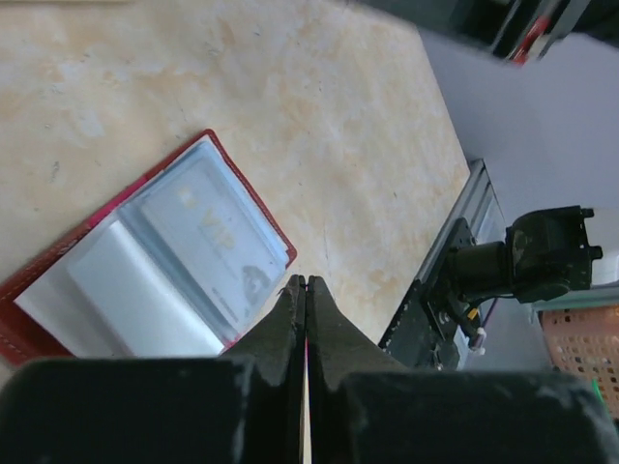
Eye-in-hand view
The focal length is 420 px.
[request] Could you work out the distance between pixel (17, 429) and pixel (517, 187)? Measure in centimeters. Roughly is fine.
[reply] around 83 centimeters
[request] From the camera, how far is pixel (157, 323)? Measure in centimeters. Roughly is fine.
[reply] around 20 centimeters
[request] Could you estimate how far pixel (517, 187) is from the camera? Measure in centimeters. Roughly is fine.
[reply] around 75 centimeters
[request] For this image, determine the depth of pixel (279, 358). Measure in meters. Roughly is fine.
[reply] around 0.08 meters
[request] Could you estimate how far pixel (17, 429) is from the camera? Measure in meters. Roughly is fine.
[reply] around 0.03 meters
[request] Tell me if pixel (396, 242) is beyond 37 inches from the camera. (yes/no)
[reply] no
